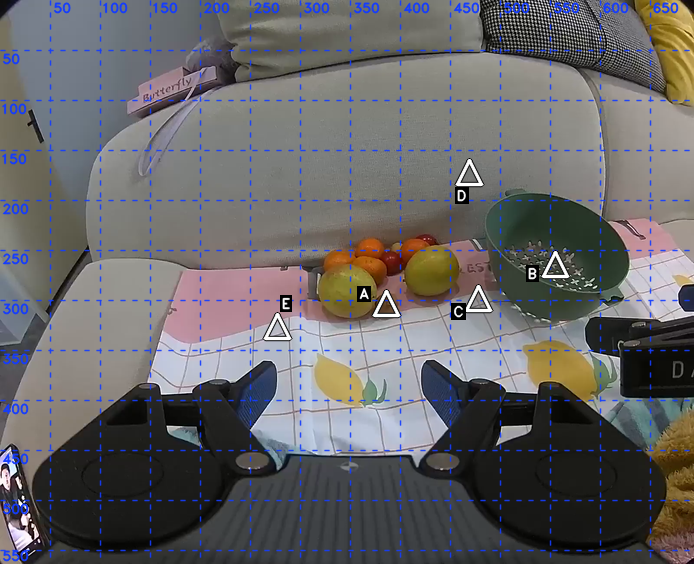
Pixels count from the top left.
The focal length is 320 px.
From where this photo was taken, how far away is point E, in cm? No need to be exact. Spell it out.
Thirty-seven centimetres
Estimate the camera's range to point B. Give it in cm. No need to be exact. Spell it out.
Thirty-nine centimetres
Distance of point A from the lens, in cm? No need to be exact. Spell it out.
Thirty-seven centimetres
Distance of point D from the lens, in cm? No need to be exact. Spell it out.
Forty-two centimetres
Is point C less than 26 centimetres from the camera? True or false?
False
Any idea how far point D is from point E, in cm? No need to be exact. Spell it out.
Thirty-three centimetres
